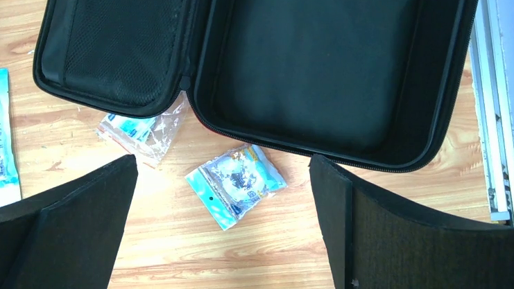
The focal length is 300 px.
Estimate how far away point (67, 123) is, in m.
0.373
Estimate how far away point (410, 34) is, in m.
0.329
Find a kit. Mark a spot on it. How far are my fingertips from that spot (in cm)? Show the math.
Where the fingertips would meet: at (222, 160), depth: about 14.9 cm
Kit: at (309, 46), depth: about 34.1 cm
Ahead = object depth - fingertip depth = 34.1 - 14.9 = 19.2 cm
Right of the fingertips: about 9.2 cm
Down from the fingertips: about -10.5 cm
Total distance = sqrt(ahead^2 + right^2 + down^2) = sqrt(19.2^2 + 9.2^2 + (-10.5)^2) = 23.7 cm
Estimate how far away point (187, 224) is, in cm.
36.0
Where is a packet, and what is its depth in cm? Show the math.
Pixel: (238, 178)
Edges: (204, 204), (267, 159)
Span in the image = sqrt((267 - 204)^2 + (204 - 159)^2) = 77 px
Physical span: about 9.2 cm
Depth = focal length * physical span / span in the image = 300 * 9.2 / 77 = 35.8 cm
